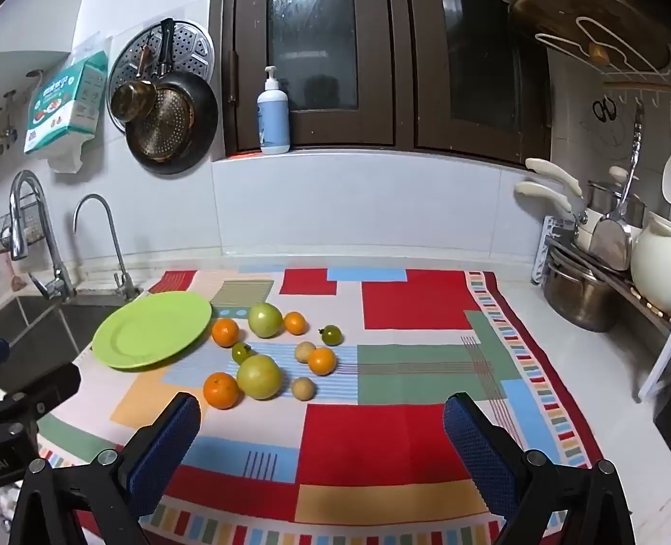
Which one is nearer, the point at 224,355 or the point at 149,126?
the point at 224,355

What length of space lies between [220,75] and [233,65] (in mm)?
42

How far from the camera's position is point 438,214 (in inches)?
22.60

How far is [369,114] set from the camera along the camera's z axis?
561 mm

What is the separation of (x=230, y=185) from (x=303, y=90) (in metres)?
0.261

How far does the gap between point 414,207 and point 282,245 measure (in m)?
0.283

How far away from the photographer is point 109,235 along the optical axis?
609 millimetres

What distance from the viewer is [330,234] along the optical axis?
23.74 inches

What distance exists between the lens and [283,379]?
0.341 meters

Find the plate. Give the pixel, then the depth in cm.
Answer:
[153,330], 41.9 cm

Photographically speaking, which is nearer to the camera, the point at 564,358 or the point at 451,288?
the point at 564,358

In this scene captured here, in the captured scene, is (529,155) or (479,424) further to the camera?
(529,155)

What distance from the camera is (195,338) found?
38.2 cm

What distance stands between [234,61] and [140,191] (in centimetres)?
36.6

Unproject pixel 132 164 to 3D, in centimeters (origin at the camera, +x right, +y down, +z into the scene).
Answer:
(-46.1, -26.7, 53.5)

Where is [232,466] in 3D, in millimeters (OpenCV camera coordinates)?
(-98, 182, 223)

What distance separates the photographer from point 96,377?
1.003 feet

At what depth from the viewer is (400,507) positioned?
0.617ft
